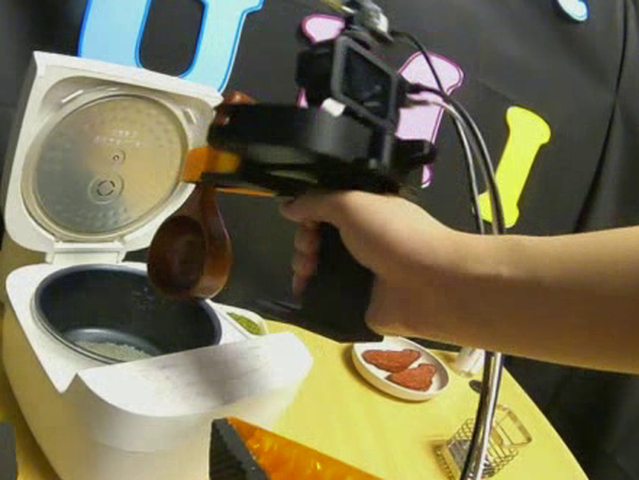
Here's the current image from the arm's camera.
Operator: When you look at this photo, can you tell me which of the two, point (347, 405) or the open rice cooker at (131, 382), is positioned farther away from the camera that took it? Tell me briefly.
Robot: Looks like point (347, 405).
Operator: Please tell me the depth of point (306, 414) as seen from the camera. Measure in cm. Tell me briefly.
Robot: Maybe 63.3cm.
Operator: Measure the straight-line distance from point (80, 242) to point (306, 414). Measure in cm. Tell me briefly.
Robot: Best guess: 41.6cm.
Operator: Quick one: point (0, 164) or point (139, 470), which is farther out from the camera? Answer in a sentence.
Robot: Point (0, 164) sits farther back.
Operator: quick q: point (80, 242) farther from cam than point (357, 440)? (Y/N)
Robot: N
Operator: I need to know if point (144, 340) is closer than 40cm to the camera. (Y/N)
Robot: N
